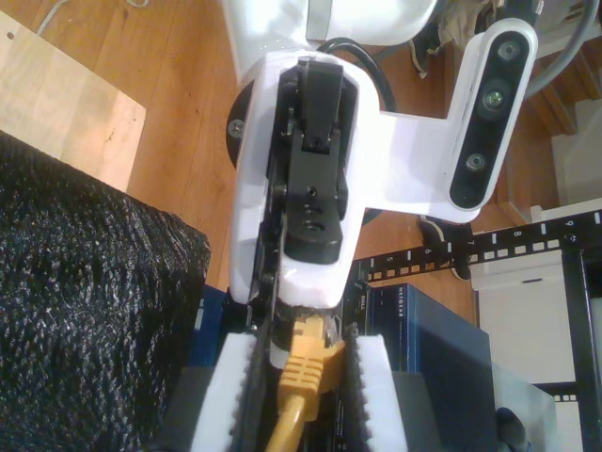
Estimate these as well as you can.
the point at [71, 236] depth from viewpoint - 531 mm
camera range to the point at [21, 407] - 474 mm
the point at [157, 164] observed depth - 1889 mm
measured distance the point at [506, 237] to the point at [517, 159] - 3765 mm
